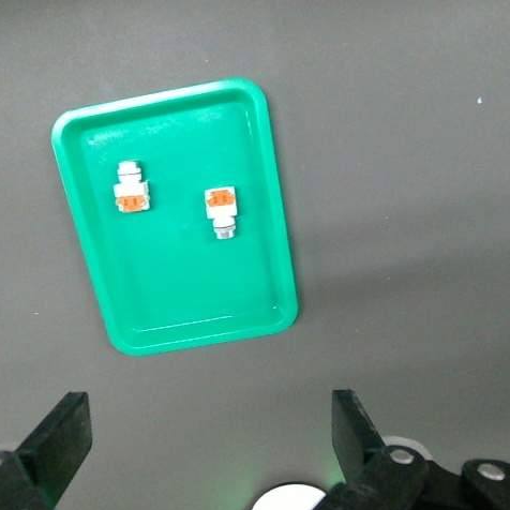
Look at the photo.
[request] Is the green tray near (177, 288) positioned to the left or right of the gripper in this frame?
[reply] Left.
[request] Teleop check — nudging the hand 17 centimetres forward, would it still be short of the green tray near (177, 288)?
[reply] Yep.
